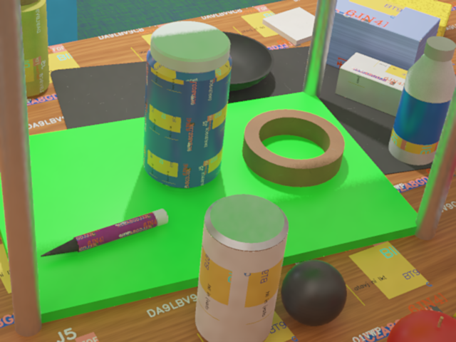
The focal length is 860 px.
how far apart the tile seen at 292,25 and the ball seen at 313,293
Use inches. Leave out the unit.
21.4

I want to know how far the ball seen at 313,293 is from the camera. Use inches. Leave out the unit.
28.0

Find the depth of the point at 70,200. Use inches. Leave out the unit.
32.7

